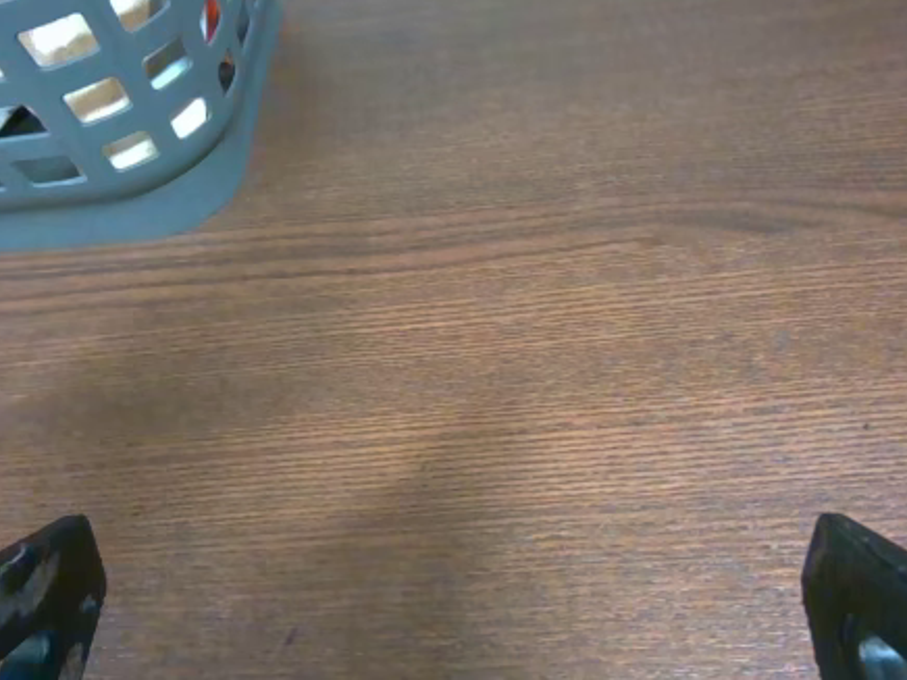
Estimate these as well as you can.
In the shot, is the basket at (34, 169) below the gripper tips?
no
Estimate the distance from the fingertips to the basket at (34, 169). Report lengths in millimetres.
244
